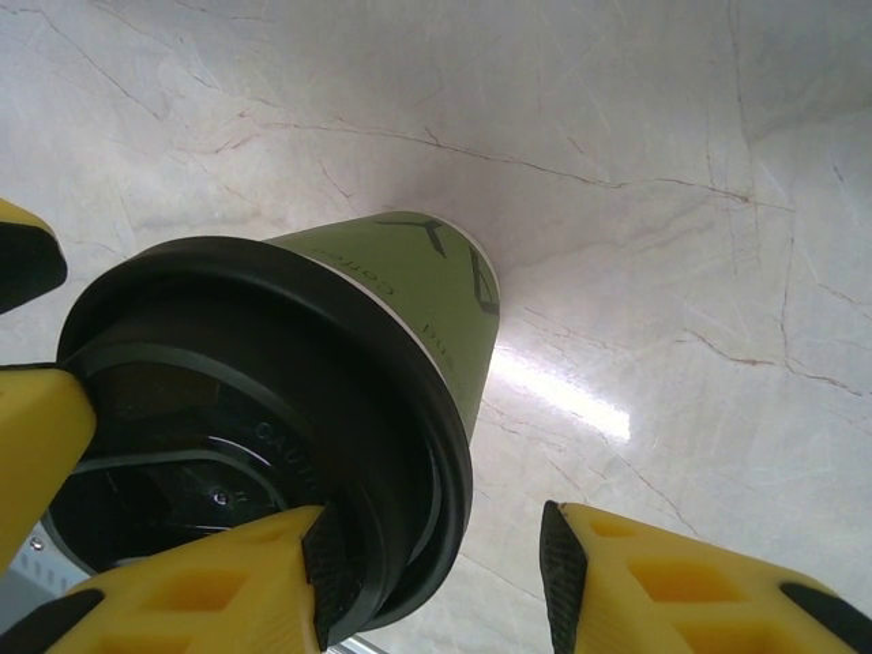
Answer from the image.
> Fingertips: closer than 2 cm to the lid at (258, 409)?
No
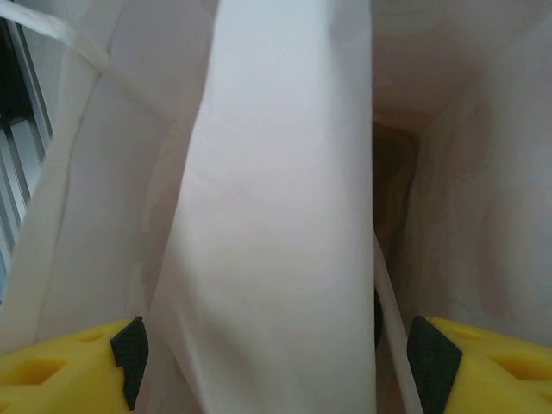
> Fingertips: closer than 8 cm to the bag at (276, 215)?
Yes
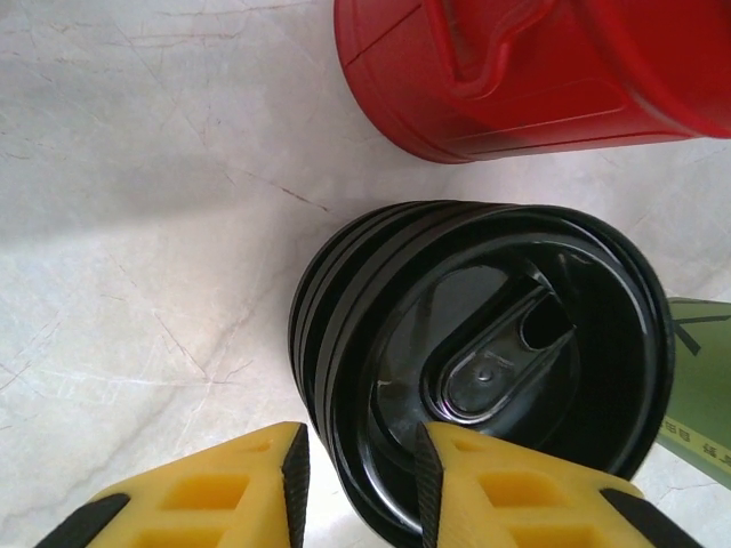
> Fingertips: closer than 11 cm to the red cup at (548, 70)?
Yes
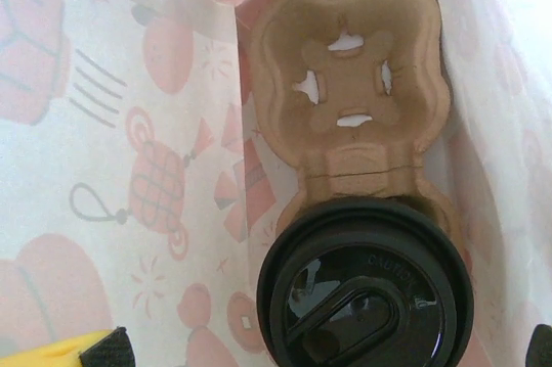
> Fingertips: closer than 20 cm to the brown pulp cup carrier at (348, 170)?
Yes
